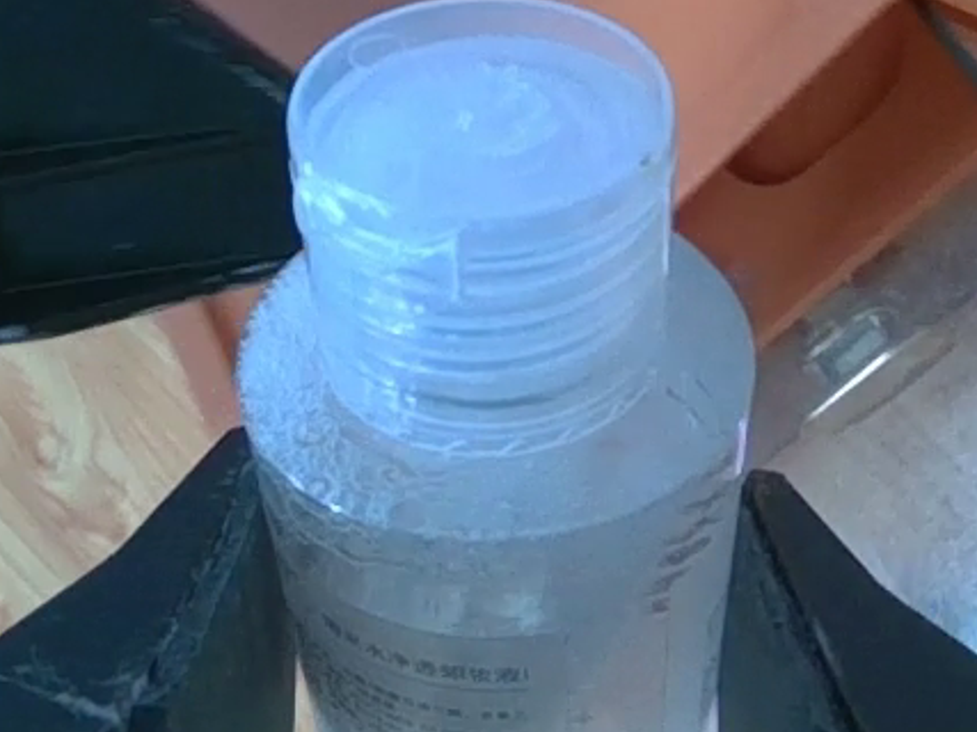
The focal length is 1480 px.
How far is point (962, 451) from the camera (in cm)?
34.8
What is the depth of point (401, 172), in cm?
10.2
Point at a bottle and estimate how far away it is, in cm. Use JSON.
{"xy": [495, 362], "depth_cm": 10.4}
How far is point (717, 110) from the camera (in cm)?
22.0
